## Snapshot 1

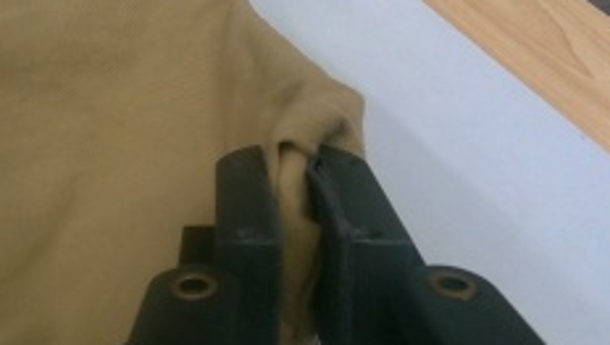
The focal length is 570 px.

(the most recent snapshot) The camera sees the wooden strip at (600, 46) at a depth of 34.5 cm.
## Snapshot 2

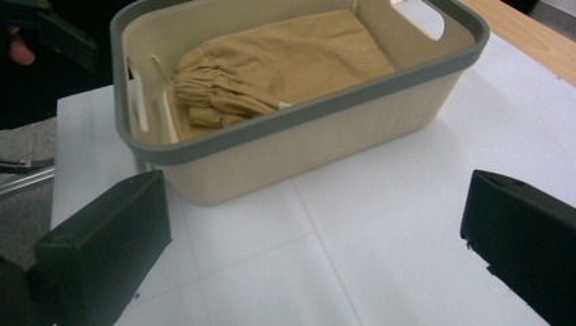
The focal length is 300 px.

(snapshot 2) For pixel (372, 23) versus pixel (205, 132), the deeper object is pixel (372, 23).
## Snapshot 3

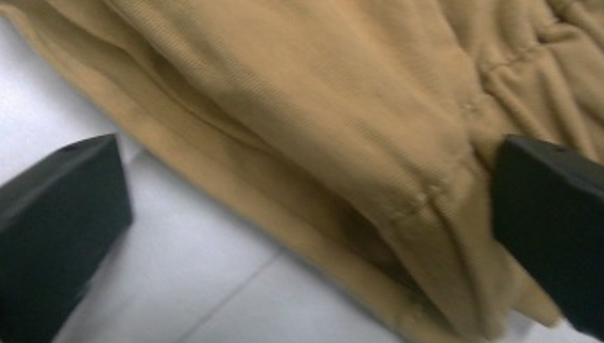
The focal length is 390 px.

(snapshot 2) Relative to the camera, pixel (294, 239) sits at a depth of 22.2 cm.
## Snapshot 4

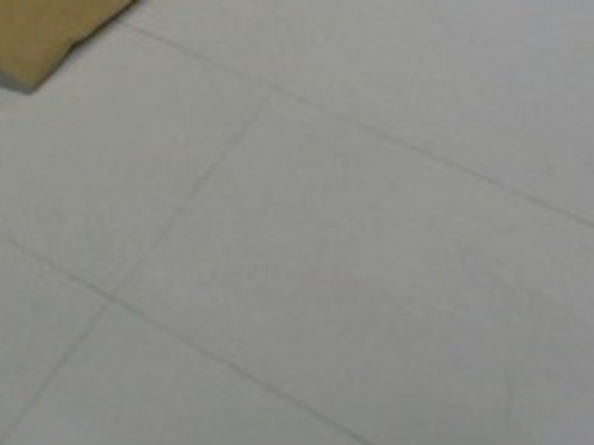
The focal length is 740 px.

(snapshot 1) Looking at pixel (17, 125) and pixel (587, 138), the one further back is pixel (587, 138).
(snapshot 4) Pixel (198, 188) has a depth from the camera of 23.0 cm.
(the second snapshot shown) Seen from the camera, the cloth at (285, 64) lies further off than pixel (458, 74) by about 7.3 cm.
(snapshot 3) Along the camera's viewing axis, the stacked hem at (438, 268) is 8.0 cm out.
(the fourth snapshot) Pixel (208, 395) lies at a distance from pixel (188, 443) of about 1.4 cm.
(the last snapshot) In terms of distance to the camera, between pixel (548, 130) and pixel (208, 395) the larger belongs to pixel (548, 130).
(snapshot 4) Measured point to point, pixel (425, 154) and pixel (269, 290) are 7.0 cm apart.
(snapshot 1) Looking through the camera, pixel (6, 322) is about 14.5 cm away.
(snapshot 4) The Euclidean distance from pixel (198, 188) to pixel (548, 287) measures 10.8 cm.
